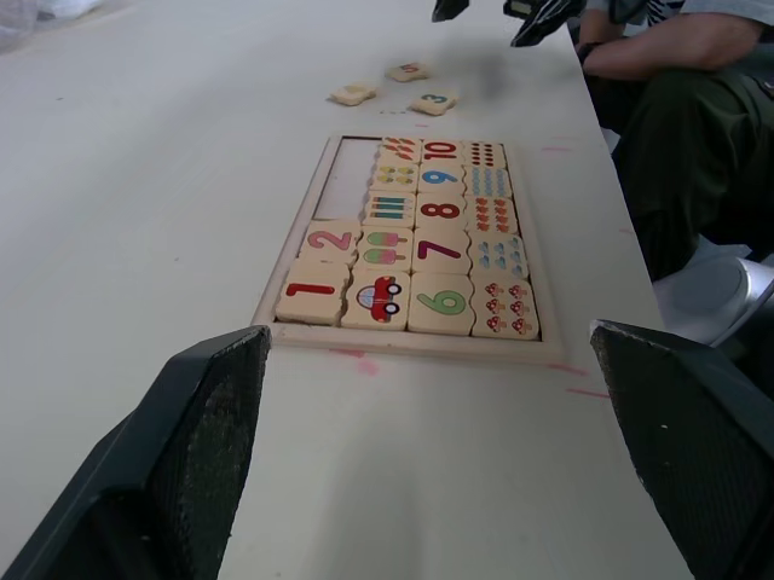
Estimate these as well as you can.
[request] How broad is the small tile at pixel x=377, y=295?
[reply] 2.8 centimeters.
[request] How far are the small tile at pixel x=377, y=295 and the puzzle board at pixel x=409, y=256 from each other?
[reply] 3.3 centimeters.
